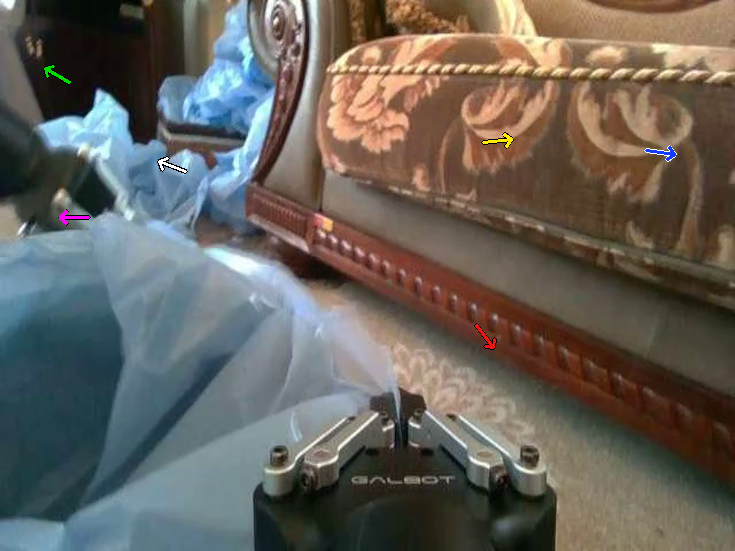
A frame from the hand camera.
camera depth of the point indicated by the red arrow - 26.2 in
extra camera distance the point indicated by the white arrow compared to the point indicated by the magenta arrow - 35.8 in
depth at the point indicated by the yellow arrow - 21.2 in
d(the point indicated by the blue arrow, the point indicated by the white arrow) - 50.0 in
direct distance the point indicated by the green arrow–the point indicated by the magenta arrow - 74.8 in
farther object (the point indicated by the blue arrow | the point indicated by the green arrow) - the point indicated by the green arrow
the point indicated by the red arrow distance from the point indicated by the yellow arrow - 10.8 in
